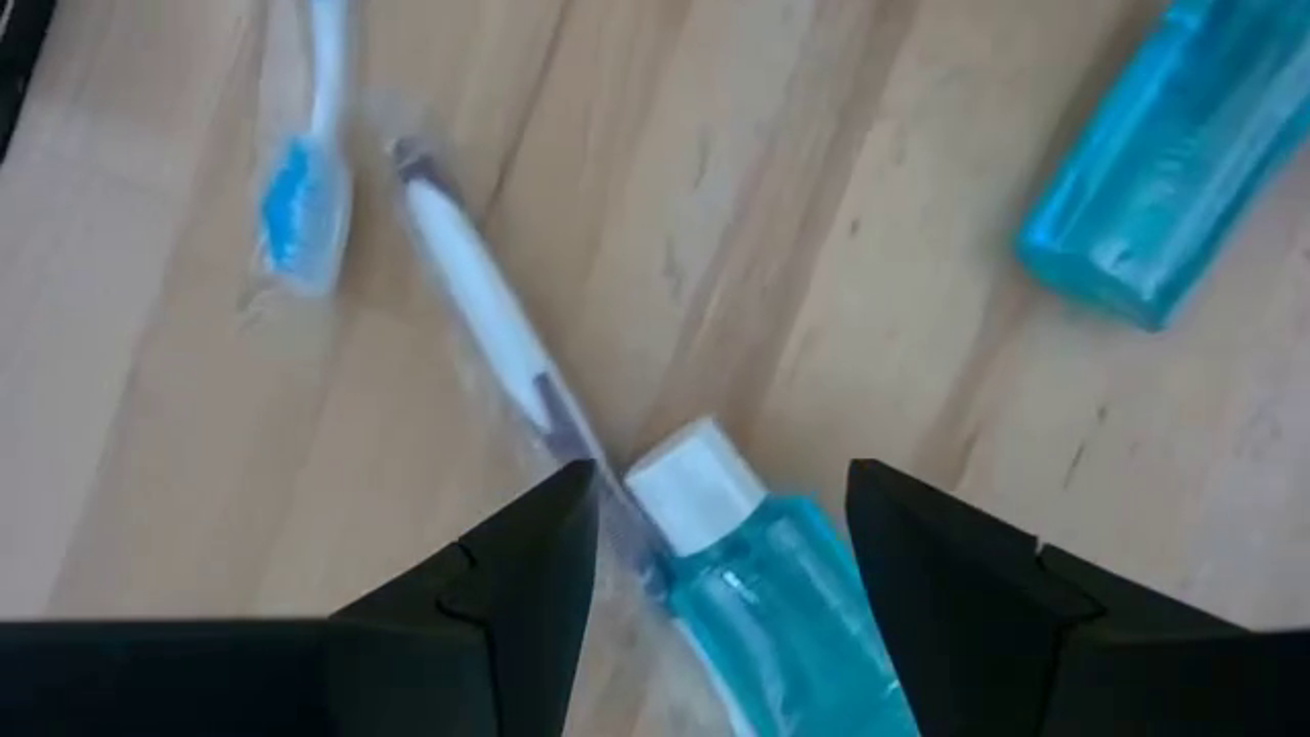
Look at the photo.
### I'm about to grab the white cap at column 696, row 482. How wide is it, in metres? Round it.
0.02 m

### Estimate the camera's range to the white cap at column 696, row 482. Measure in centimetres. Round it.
13 cm

